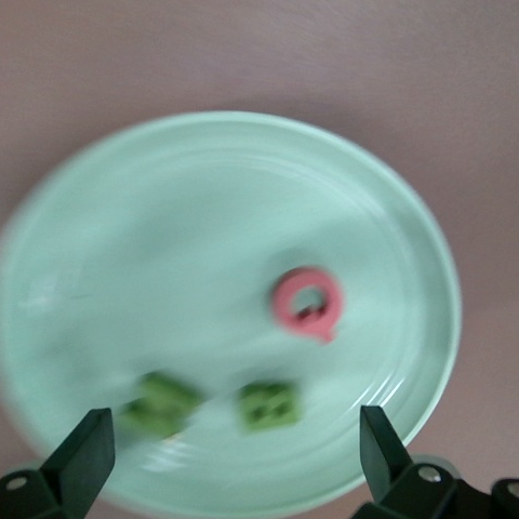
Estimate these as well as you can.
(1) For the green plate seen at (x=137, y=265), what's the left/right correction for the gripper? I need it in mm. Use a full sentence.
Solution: Laterally, the green plate seen at (x=137, y=265) lies away from the gripper tips by 45 millimetres to the left.
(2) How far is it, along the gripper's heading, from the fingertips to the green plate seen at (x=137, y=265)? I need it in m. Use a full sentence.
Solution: The green plate seen at (x=137, y=265) lies ahead of the gripper tips, along the gripper axis, by 0.030 metres.
